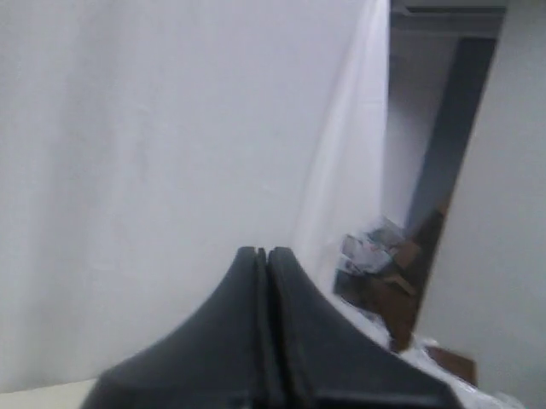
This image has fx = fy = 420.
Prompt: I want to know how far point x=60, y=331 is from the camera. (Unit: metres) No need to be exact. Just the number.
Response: 0.65

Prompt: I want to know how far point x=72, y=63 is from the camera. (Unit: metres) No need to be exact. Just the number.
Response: 0.56

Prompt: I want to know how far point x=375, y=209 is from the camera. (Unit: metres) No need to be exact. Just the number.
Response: 1.25

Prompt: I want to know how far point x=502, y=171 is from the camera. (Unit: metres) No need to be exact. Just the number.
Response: 2.56

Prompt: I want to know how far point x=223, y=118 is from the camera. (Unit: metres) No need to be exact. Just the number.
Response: 0.77

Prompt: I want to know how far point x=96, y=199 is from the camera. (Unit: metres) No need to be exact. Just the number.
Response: 0.64

